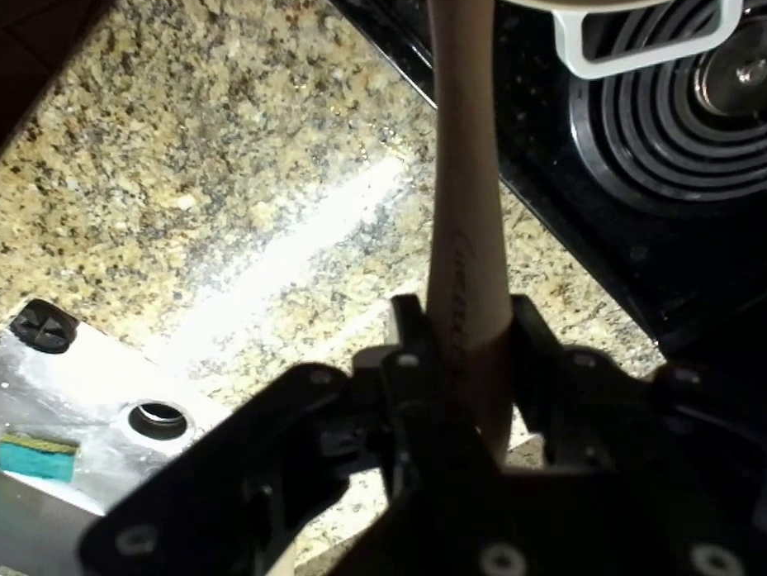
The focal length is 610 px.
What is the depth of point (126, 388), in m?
0.877
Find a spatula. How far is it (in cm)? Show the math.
Position in the image: (466, 180)
Edges: (433, 222), (503, 221)
Apparent size = √((503 - 433)² + (222 - 221)²) = 70 px
Real size ≈ 1.8 cm
Distance = focal length × real size / apparent size = 610 × 1.8 / 70 = 15.7 cm
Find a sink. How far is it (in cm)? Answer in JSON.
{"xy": [92, 394], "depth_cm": 88.1}
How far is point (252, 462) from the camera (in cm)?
9.5
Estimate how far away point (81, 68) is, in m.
0.448
